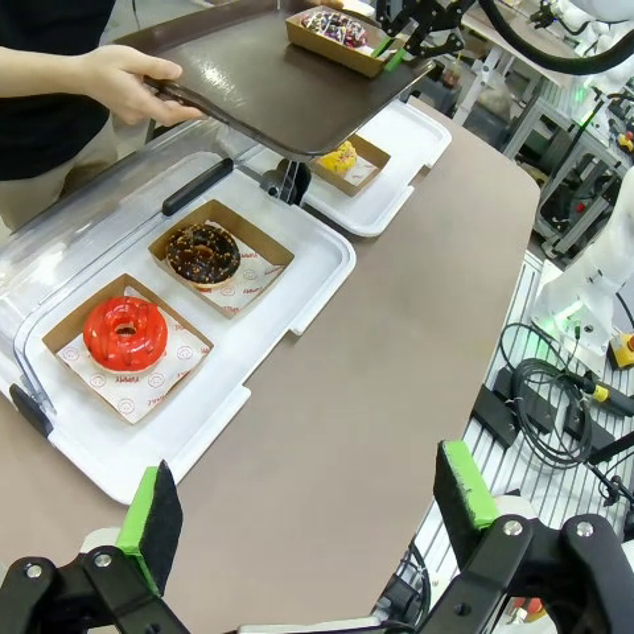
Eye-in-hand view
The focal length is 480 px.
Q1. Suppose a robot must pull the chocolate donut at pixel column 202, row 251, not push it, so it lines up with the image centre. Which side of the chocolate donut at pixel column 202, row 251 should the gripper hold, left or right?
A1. Right.

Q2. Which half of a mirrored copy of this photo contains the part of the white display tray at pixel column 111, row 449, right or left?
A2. Right.

